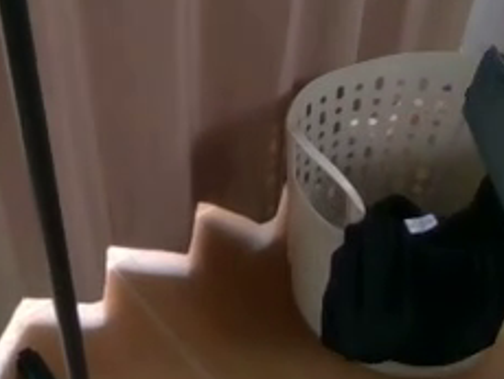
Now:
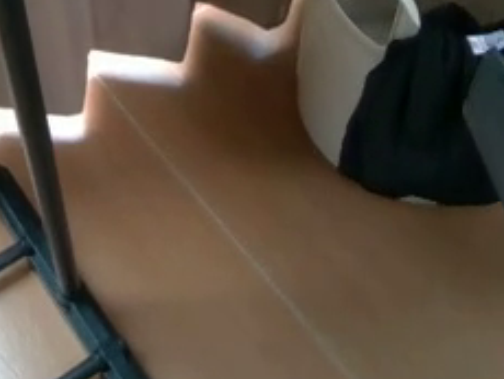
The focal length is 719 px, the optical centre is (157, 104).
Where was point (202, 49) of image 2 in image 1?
[205, 242]
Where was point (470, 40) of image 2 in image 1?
[406, 222]
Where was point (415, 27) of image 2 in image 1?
[361, 213]
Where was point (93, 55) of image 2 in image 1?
[111, 250]
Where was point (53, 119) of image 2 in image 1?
[79, 303]
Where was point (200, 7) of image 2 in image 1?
[202, 206]
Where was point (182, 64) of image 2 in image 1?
[189, 256]
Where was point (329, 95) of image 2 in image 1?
[310, 276]
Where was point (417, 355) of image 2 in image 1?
out of view
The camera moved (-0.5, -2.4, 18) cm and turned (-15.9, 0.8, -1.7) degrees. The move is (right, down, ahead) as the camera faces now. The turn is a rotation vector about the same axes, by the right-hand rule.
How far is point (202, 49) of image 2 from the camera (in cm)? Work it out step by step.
Same point in image 1: (205, 242)
Lens distortion: small
With the camera's turn undone = (205, 242) rotated by (15.9, -0.8, 1.7) degrees = (193, 42)
Shift in x = 193 − 202 = -9 px, too small to triangulate
Depth by eye ≈ 109.3 cm
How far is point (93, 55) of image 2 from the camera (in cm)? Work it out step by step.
Same point in image 1: (111, 250)
Lens distortion: small
With the camera's turn undone = (111, 250) rotated by (15.9, -0.8, 1.7) degrees = (100, 47)
Shift in y = 47 − 55 = -8 px, too small to triangulate
Depth by eye ≈ 108.5 cm
